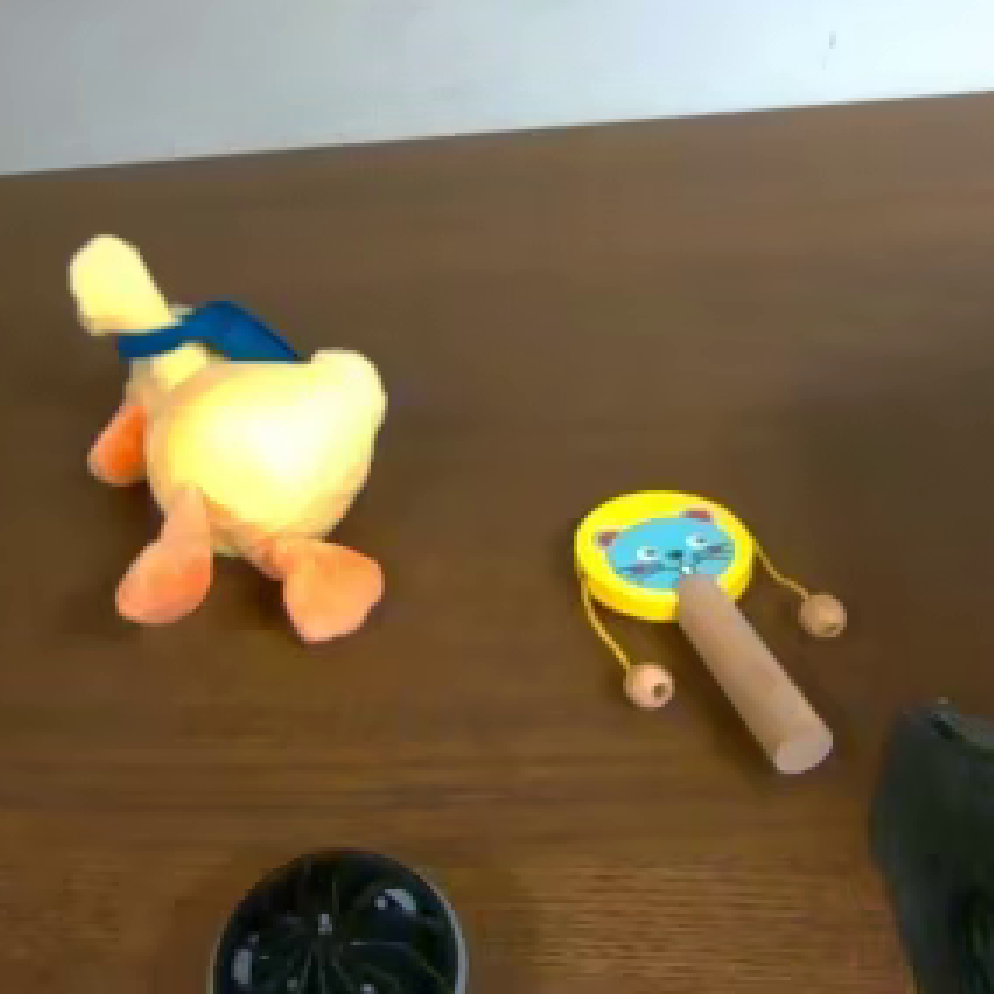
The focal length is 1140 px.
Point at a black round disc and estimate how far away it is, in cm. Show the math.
Pixel: (348, 925)
Edges: (229, 922), (456, 922)
Size in pixels = 456 − 229 = 227 px
True size ≈ 4.8 cm
Depth = focal length × true size ÷ size in pixels = 1140 × 4.8 ÷ 227 = 24.1 cm
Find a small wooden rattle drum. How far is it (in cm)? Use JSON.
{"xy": [666, 551], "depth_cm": 32.6}
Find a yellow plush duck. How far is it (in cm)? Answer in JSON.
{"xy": [246, 432], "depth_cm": 33.5}
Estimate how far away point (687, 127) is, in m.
0.59
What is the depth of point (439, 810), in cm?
28.0
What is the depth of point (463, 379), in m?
0.43
